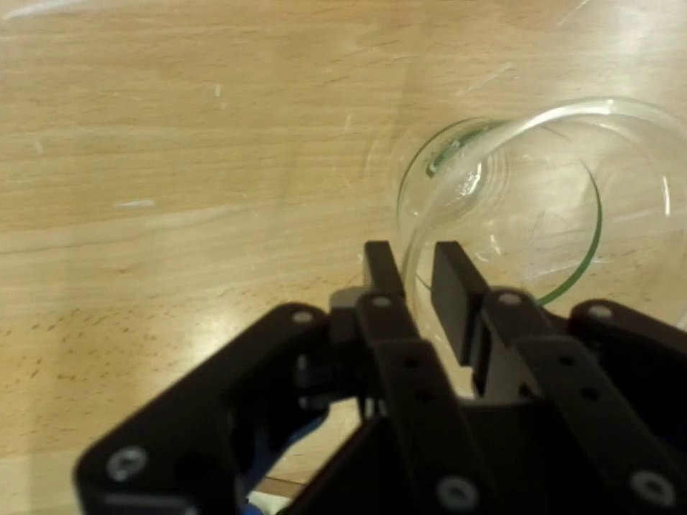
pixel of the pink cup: No pink cup visible
the cup seen at (569, 214) depth (from camera): 25.7 cm
